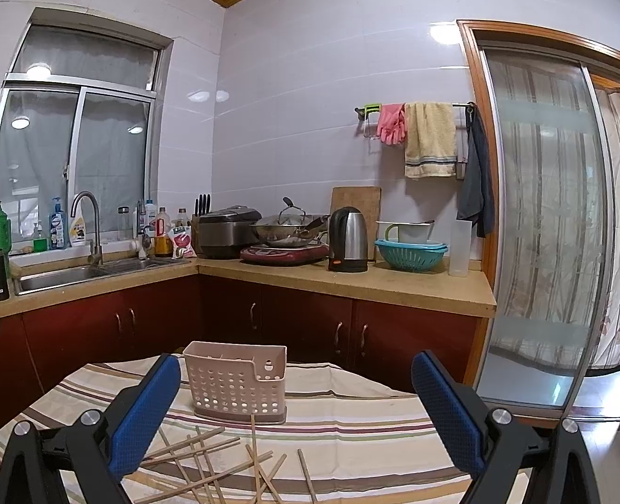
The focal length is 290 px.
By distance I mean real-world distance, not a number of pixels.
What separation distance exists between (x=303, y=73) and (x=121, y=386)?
175.2 cm

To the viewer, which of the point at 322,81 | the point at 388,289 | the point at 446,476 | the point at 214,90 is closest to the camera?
the point at 446,476

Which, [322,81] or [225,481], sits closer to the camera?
[225,481]

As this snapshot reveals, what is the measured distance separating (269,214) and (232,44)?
1471mm

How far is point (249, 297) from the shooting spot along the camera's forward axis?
106.0cm

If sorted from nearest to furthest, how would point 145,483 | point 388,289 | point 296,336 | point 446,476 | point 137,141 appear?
point 145,483, point 446,476, point 388,289, point 296,336, point 137,141

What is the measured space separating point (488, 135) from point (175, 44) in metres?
2.019

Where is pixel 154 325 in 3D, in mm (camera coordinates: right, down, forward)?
(-619, 284, 991)

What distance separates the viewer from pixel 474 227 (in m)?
1.097

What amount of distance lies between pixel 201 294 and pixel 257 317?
338 millimetres

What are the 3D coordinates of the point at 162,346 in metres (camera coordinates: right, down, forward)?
(-0.608, 0.381, 1.018)

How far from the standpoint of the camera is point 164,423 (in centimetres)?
42.9

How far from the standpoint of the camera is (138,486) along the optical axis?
262 mm

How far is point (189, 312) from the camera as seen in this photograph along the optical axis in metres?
1.156

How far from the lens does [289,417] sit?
19.48 inches

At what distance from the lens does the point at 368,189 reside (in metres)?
1.351

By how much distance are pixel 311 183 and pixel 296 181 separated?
9.5cm

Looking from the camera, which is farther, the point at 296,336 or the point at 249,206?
the point at 249,206

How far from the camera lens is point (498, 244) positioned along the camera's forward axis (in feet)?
3.475

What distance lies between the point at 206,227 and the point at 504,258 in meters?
1.529

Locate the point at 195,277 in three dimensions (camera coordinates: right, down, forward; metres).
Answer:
(-0.500, 0.108, 1.182)

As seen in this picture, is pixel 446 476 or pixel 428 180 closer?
pixel 446 476

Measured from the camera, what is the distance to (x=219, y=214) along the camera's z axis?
131.5 centimetres
